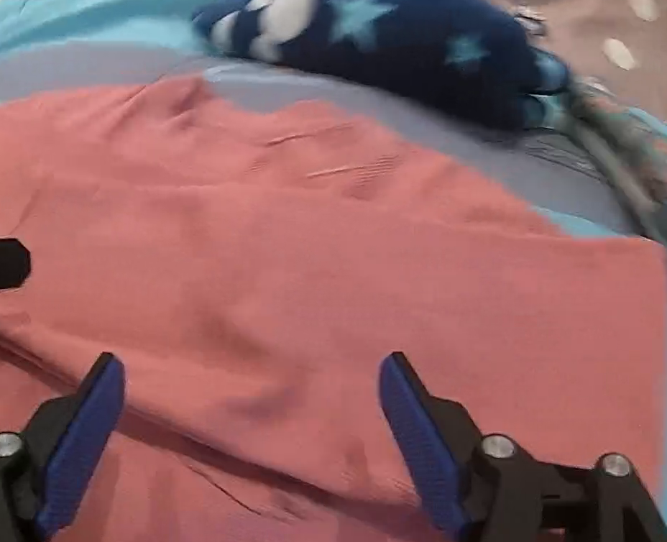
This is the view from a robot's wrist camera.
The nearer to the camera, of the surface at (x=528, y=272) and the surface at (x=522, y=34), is the surface at (x=528, y=272).
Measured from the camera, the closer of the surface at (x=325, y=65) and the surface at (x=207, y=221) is the surface at (x=207, y=221).
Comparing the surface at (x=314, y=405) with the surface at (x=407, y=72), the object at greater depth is the surface at (x=407, y=72).
